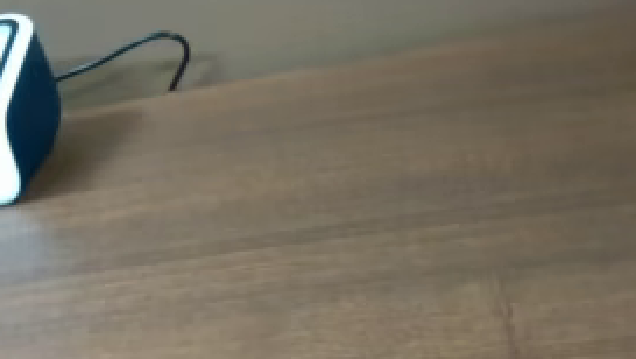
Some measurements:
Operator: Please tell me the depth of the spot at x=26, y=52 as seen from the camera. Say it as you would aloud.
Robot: twenty inches
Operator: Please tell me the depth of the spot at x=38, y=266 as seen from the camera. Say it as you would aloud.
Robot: sixteen inches
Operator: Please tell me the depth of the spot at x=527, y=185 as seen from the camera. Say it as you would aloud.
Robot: sixteen inches
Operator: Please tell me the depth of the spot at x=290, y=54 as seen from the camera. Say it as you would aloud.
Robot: twenty-four inches
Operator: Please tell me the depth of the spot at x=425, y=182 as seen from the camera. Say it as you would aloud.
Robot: seventeen inches
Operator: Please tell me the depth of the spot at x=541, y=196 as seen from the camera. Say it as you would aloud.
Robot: fifteen inches
